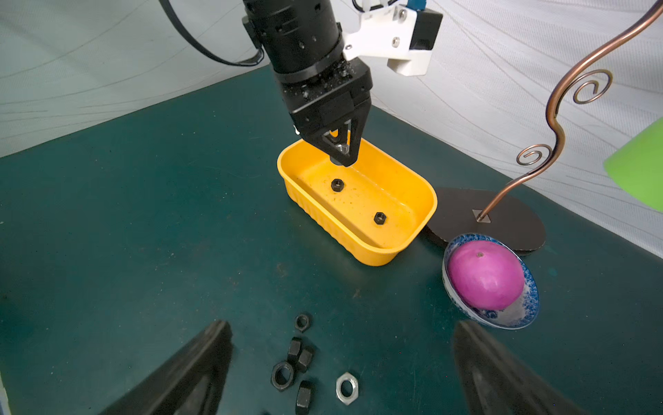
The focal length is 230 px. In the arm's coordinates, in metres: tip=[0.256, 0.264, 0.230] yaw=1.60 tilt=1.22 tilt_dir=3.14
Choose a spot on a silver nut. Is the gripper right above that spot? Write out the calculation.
Silver nut: at (343, 147)
Spot straight below the gripper: (319, 399)
Error right in the picture: about 0.006 m
Error up in the picture: about 0.177 m
Picture right, in the arm's axes = (cos(yaw), sin(yaw)) = (cos(1.60), sin(1.60)) = (-0.029, 1.000)
Picture up, in the arm's axes = (-sin(yaw), cos(yaw)) = (-1.000, -0.029)
Move = error right * picture right + error up * picture up = 0.006 * (-0.029, 1.000) + 0.177 * (-1.000, -0.029) = (-0.177, 0.001) m
New position = tip + move = (0.256, 0.264) + (-0.177, 0.001) = (0.079, 0.265) m
Distance to move = sqrt((-0.177)^2 + 0.001^2) = 0.177 m
Lined up (within 0.02 m)? 0.177 >= 0.02, so no
